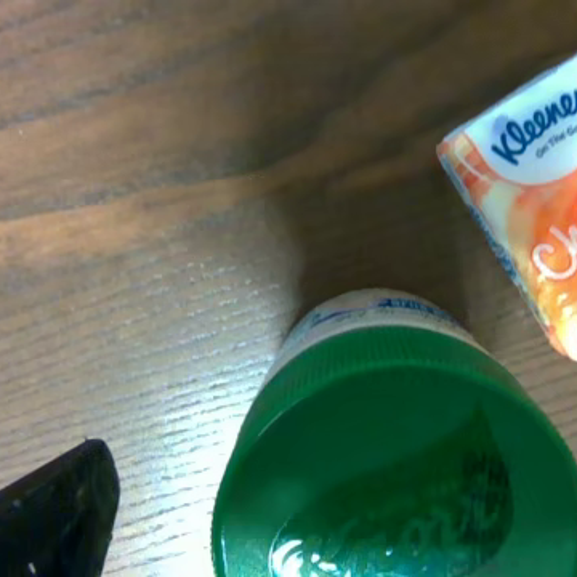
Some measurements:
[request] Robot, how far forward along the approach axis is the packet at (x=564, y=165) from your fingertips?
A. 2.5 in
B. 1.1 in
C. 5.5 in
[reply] A
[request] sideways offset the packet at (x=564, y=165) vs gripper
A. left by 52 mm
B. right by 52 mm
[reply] B
